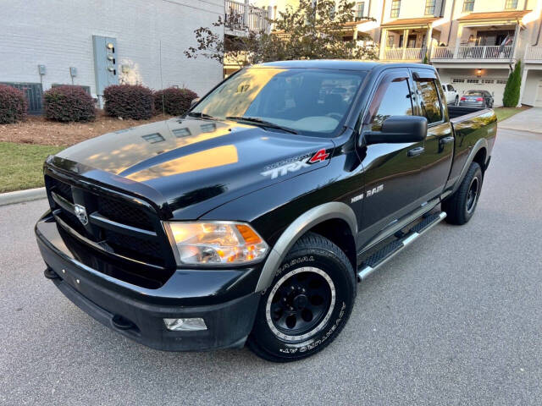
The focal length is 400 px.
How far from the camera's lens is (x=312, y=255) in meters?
2.37

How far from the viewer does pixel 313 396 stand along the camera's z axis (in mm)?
2266

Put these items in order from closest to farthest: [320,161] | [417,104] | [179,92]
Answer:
[320,161] < [417,104] < [179,92]

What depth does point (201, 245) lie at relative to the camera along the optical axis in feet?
6.40

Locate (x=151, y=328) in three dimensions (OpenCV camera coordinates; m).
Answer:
(-0.60, 0.63, 1.98)

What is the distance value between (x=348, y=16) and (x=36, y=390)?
476 inches

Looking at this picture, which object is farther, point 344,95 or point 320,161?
point 344,95

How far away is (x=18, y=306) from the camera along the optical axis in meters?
3.04

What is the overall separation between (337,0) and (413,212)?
98.3 feet

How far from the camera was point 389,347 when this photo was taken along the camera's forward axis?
2713 mm

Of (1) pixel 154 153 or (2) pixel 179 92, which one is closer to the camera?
(1) pixel 154 153

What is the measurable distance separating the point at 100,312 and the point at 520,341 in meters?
2.80

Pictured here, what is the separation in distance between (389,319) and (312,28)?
10.5 metres

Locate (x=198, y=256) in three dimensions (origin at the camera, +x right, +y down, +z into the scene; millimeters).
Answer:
(-357, 265, 1961)

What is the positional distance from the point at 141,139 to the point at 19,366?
1592mm

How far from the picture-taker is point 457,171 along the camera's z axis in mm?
4531

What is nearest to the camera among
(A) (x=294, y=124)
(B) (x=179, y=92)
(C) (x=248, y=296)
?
(C) (x=248, y=296)

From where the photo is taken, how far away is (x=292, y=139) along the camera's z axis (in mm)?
2709

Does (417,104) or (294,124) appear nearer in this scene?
(294,124)

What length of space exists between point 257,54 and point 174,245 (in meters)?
11.1

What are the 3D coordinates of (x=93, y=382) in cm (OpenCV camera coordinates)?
(-103, 105, 231)

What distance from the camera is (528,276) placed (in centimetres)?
381

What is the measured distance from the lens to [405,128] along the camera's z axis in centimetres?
263
